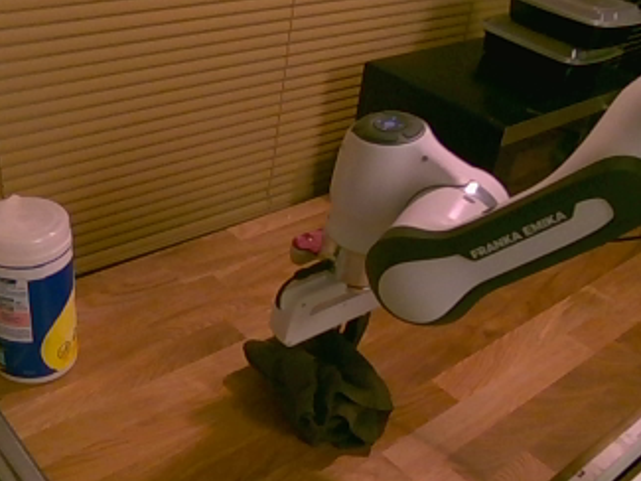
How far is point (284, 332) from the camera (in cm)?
84.6
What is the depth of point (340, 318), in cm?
88.5
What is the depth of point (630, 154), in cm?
57.1
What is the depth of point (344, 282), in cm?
84.3
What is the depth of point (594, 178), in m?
0.578
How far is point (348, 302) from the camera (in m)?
0.873
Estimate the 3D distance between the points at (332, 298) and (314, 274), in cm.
4.2
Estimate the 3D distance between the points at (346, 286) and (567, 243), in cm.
28.2
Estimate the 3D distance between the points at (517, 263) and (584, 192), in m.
0.079
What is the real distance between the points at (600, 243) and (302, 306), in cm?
31.5
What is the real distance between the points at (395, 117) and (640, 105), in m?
0.227
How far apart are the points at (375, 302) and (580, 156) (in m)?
0.349
